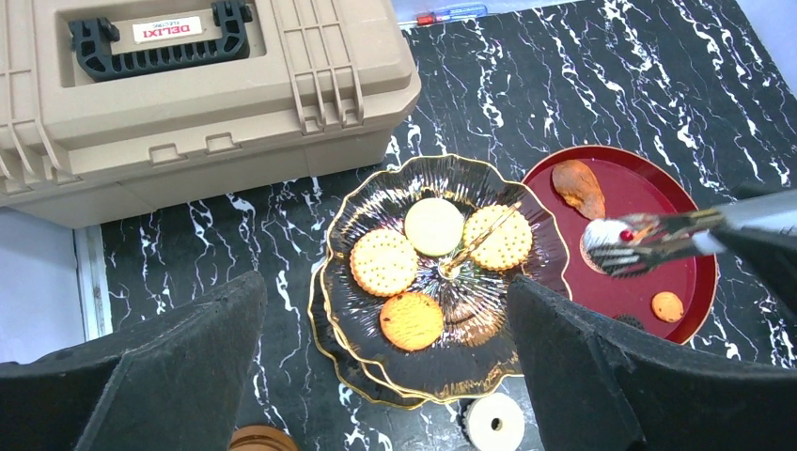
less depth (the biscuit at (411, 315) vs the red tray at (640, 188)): the biscuit
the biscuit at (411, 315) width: 43 millimetres
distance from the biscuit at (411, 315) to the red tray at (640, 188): 503 millimetres
